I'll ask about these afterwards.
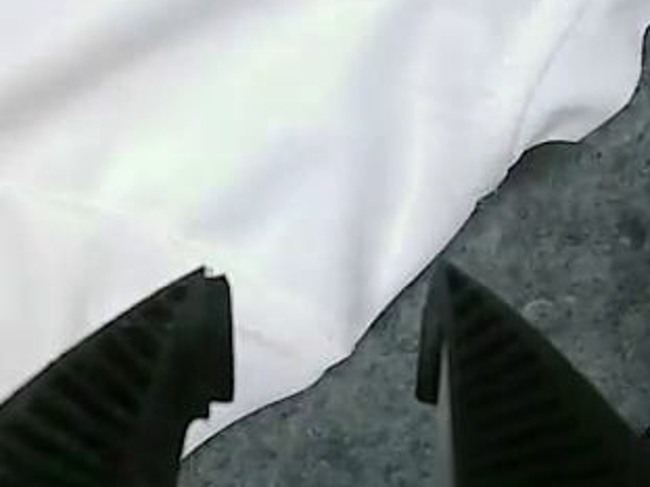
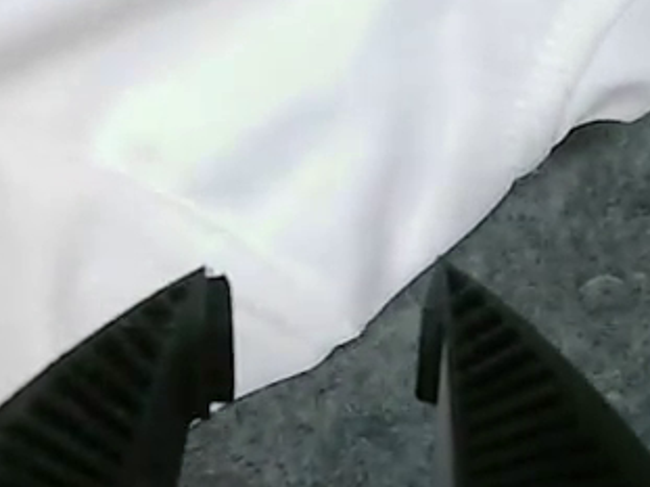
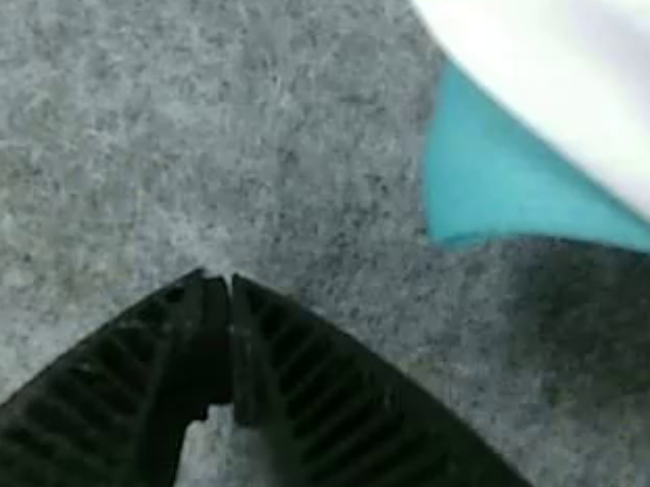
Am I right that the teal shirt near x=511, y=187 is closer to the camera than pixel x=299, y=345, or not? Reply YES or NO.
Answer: YES
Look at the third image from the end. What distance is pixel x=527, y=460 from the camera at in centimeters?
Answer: roughly 9.7 centimeters
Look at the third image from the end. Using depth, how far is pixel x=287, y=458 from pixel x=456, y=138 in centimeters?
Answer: roughly 9.4 centimeters
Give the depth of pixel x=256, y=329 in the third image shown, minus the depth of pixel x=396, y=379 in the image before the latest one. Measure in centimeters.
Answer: -11.1 centimeters
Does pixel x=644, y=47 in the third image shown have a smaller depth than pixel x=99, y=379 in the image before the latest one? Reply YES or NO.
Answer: YES
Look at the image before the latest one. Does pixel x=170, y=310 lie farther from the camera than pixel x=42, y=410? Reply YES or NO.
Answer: YES
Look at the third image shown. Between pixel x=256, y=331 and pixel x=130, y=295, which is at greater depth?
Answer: pixel x=130, y=295
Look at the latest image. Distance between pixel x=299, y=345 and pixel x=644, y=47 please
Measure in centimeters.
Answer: roughly 6.0 centimeters
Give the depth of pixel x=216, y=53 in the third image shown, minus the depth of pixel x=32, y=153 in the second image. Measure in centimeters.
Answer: -6.4 centimeters
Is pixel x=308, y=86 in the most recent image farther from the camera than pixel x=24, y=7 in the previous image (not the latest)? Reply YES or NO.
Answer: NO
